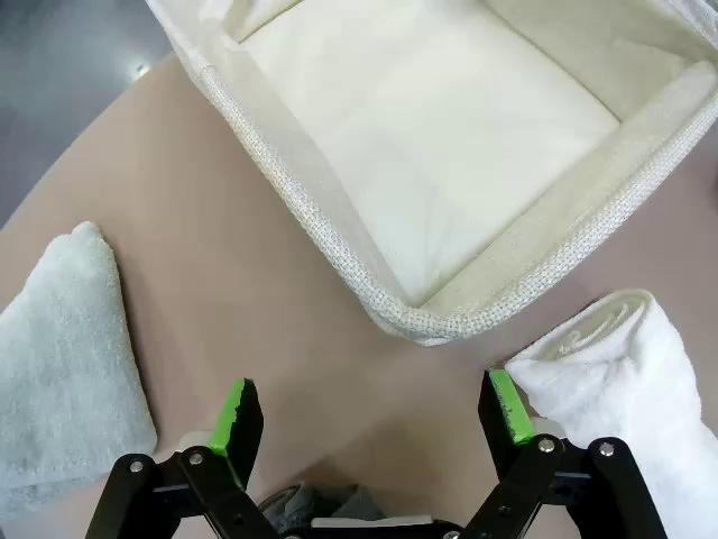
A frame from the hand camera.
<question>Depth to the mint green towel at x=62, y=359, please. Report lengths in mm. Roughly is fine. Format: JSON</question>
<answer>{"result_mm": 202}</answer>
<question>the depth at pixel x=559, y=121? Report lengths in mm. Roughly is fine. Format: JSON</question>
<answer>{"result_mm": 238}</answer>
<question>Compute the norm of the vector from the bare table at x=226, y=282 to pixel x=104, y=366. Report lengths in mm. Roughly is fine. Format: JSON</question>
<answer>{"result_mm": 102}</answer>
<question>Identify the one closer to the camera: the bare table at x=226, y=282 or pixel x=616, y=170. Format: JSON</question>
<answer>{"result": "pixel x=616, y=170"}</answer>
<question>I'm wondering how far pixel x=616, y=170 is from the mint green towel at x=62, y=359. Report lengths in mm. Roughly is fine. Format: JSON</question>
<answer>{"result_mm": 304}</answer>
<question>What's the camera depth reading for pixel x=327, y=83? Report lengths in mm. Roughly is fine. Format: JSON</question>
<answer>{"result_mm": 264}</answer>
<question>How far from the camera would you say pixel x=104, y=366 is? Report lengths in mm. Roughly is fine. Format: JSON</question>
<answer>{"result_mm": 225}</answer>
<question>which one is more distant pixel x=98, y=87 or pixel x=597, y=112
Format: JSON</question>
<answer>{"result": "pixel x=98, y=87"}</answer>
